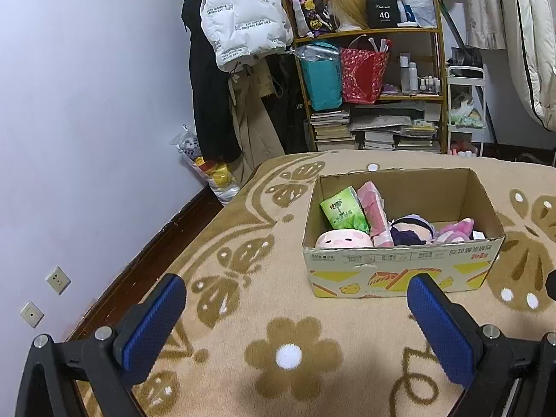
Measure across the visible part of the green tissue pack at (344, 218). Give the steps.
Actual size ≈ 5.4 cm
Edge pixels: (331, 226), (362, 208)
Size in pixels = √((362 − 331)² + (226 − 208)²) = 36 px
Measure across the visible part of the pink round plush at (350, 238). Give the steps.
Actual size ≈ 6.8 cm
Edge pixels: (317, 238), (370, 238)
Size in pixels = 370 − 317 = 53 px
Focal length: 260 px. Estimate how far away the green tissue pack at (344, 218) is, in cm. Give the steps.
Depth = focal length × actual size ÷ size in pixels = 260 × 5.4 ÷ 36 = 39.0 cm
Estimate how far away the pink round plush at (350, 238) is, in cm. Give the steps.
Depth = focal length × actual size ÷ size in pixels = 260 × 6.8 ÷ 53 = 33.4 cm
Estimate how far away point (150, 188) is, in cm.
113.4
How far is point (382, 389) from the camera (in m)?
0.228
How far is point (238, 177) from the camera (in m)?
1.339
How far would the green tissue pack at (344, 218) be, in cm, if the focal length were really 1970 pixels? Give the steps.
Depth = focal length × actual size ÷ size in pixels = 1970 × 5.4 ÷ 36 = 295.5 cm
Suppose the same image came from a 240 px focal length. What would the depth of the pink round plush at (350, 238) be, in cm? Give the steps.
Depth = focal length × actual size ÷ size in pixels = 240 × 6.8 ÷ 53 = 30.8 cm
